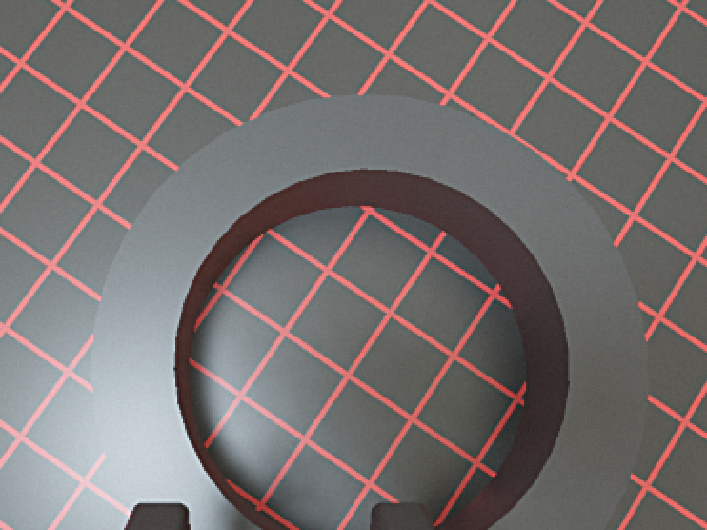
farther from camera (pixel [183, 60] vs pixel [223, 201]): pixel [183, 60]
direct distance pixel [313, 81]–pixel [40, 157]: 2.6 inches
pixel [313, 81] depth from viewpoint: 6.9 inches
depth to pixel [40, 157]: 6.4 inches
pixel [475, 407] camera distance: 6.4 inches
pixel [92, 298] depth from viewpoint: 6.2 inches
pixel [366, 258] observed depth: 6.6 inches
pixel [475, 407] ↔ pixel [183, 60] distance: 4.1 inches
